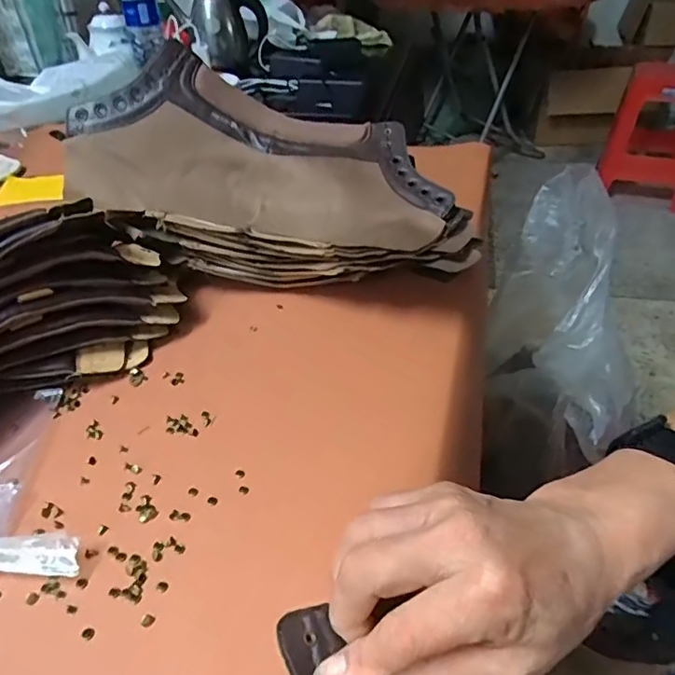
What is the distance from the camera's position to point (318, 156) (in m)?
0.463

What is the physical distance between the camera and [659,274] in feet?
5.186

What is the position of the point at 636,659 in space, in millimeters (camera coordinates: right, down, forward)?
(185, 200, 336)

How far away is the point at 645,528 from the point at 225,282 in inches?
14.63

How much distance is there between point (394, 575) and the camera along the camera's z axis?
0.683 ft

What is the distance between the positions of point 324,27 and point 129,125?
3.245ft

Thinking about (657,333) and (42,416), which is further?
(657,333)

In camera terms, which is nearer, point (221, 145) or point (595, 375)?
point (221, 145)

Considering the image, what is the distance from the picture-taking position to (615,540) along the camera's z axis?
235 mm

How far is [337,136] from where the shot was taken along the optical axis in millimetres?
479

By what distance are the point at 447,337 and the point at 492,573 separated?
0.261 metres

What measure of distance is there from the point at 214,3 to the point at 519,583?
46.65 inches

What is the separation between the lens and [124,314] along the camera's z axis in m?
0.427

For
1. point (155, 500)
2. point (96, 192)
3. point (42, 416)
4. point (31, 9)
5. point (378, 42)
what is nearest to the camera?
point (155, 500)

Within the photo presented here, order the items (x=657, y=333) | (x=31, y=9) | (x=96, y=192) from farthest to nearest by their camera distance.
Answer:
1. (x=657, y=333)
2. (x=31, y=9)
3. (x=96, y=192)

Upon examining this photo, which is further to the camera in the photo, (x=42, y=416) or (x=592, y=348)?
(x=592, y=348)

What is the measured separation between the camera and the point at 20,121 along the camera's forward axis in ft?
2.729

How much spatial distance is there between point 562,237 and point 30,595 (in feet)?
2.444

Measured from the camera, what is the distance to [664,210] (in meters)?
1.663

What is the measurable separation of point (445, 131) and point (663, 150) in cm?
70.6

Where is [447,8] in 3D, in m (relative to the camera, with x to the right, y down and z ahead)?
(0.336, -1.009, 1.662)

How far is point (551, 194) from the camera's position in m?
0.735

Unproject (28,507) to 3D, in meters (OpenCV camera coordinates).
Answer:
(-0.189, 0.104, 0.331)
